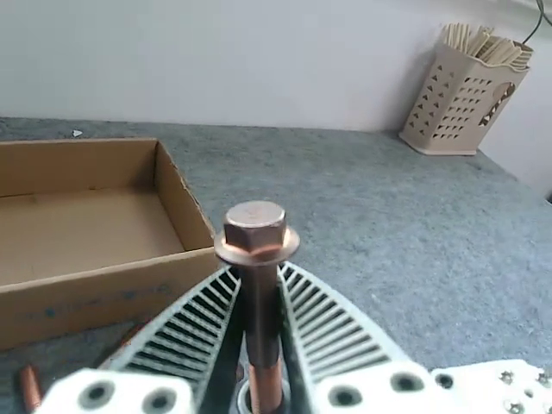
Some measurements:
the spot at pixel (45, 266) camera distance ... 275 mm
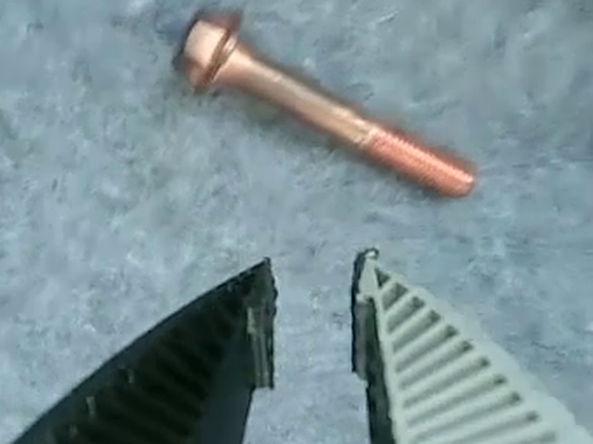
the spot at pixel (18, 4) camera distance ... 172 mm
